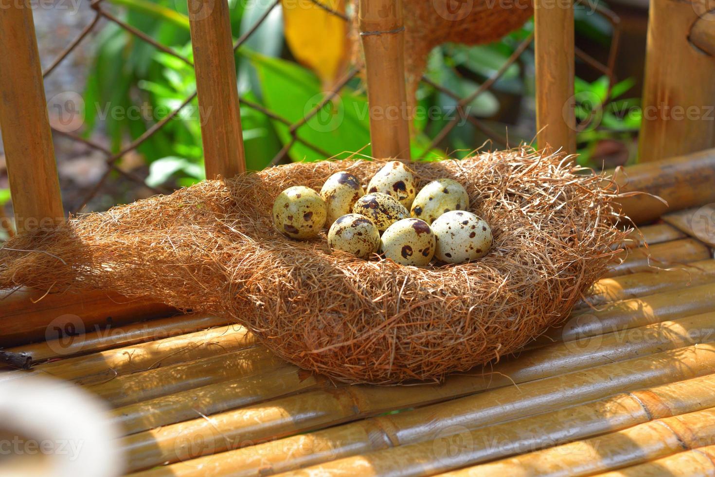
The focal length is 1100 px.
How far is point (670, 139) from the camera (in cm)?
71.3
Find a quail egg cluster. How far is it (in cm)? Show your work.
Location: (387, 216)
Endpoints: (273, 204), (490, 229)
Apparent span = sqrt((490 - 273)^2 + (229 - 204)^2) = 218 px
Physical span ≈ 11.7 cm
Depth = focal length * physical span / apparent span = 1100 * 11.7 / 218 = 59.0 cm
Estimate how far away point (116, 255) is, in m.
0.556
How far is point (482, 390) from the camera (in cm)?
53.4
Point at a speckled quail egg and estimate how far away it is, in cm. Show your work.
Location: (461, 237)
Endpoints: (435, 234), (491, 239)
Apparent span = sqrt((491 - 435)^2 + (239 - 234)^2) = 56 px
Physical span ≈ 2.9 cm
Depth = focal length * physical span / apparent span = 1100 * 2.9 / 56 = 57.0 cm
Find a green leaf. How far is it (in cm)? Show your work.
Location: (301, 99)
Endpoints: (241, 52), (368, 154)
Apparent span = sqrt((368 - 241)^2 + (154 - 52)^2) = 163 px
Physical span ≈ 13.8 cm
Depth = focal length * physical span / apparent span = 1100 * 13.8 / 163 = 93.1 cm
